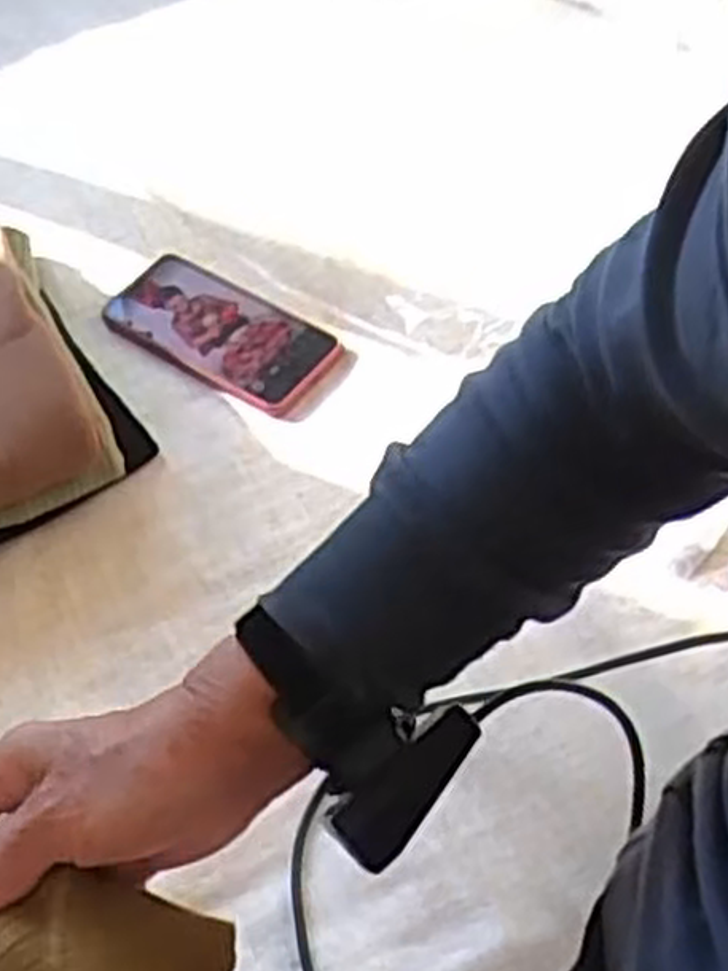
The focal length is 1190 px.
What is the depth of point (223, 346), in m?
0.832
